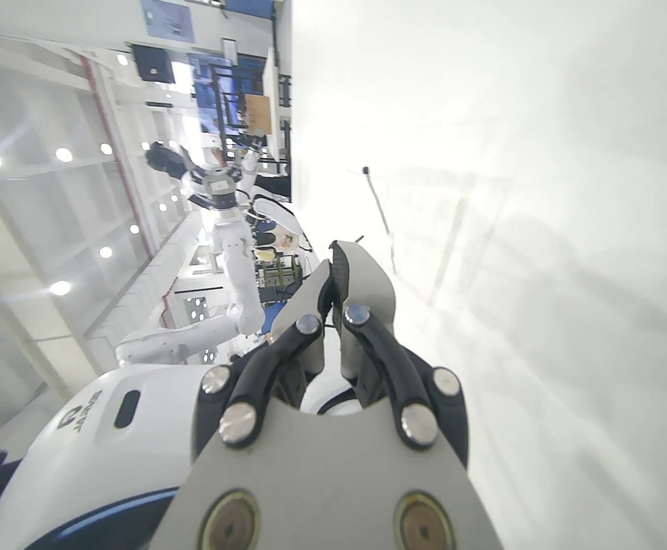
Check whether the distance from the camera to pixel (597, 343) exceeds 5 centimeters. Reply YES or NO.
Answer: YES
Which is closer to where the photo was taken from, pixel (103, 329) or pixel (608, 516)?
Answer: pixel (608, 516)
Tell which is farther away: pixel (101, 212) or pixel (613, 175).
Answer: pixel (101, 212)
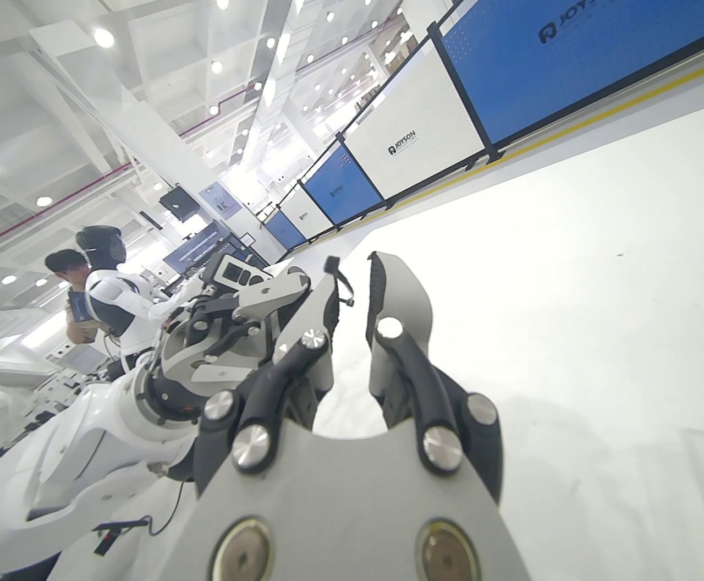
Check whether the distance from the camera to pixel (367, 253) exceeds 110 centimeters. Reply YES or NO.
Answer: NO
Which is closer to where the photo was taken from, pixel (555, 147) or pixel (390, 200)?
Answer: pixel (555, 147)
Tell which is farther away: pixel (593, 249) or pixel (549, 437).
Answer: pixel (593, 249)
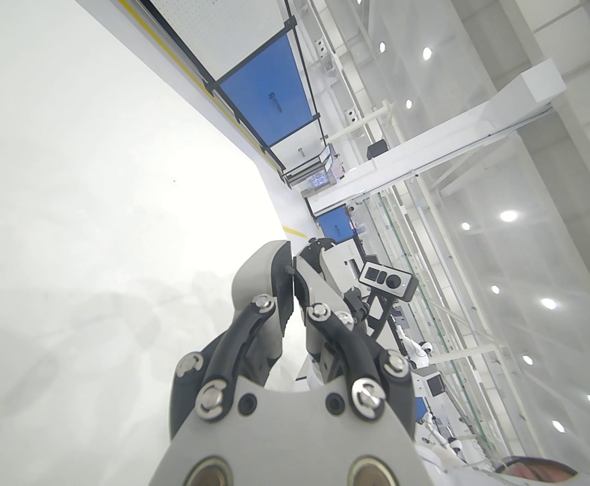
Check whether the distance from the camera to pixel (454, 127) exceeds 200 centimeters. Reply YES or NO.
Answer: YES
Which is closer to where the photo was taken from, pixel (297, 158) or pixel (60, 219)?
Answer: pixel (60, 219)
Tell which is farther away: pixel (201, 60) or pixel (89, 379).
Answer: pixel (201, 60)
